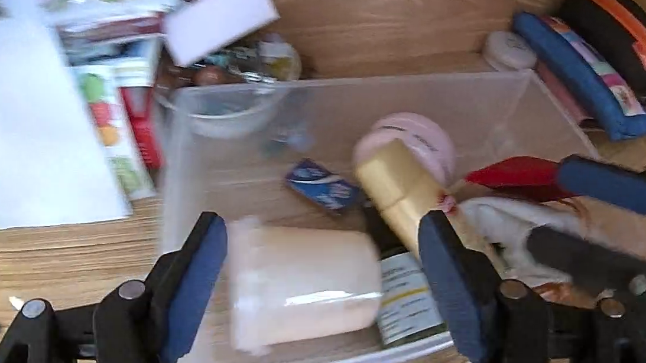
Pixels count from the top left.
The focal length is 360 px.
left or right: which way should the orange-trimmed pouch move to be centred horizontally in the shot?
left
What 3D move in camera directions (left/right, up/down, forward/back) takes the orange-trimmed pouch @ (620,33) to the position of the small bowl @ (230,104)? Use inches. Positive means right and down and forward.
(-15, 3, -3)
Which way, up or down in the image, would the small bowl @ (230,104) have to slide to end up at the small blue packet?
down
